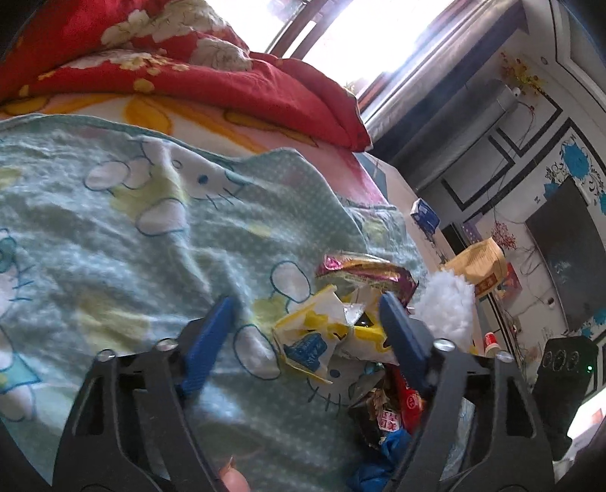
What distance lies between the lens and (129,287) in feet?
0.294

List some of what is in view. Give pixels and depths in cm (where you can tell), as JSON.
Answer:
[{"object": "red wrapper", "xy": [411, 399], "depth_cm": 10.7}, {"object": "purple foil wrapper", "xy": [367, 270], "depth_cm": 16.2}, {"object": "light-blue cartoon blanket", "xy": [113, 226], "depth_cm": 9.9}, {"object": "brown paper bag", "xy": [480, 260], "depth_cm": 63.9}, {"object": "crumpled yellow-and-white wrapper", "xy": [321, 333], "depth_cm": 11.1}, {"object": "blue scrap", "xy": [383, 453]}]

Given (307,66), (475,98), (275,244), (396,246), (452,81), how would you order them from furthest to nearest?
(475,98)
(452,81)
(307,66)
(396,246)
(275,244)

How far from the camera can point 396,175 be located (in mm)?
1238

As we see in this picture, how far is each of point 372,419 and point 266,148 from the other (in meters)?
0.268

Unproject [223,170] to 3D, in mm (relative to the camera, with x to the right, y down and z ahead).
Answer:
(-62, -55, 167)

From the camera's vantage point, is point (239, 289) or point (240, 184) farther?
point (240, 184)

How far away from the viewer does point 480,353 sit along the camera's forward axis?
0.645 m

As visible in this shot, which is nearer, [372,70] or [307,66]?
[307,66]

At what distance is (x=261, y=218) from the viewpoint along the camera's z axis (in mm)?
168

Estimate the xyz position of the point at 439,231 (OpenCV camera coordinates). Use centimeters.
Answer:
(74.2, -5.7, 112.0)

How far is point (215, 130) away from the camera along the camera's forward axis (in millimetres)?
211

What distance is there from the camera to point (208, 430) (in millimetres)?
72

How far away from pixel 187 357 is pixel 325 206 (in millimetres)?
165

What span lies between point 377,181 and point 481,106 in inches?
66.26

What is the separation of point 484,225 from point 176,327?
2.433 metres

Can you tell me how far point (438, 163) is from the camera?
181.0cm

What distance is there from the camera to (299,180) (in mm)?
203
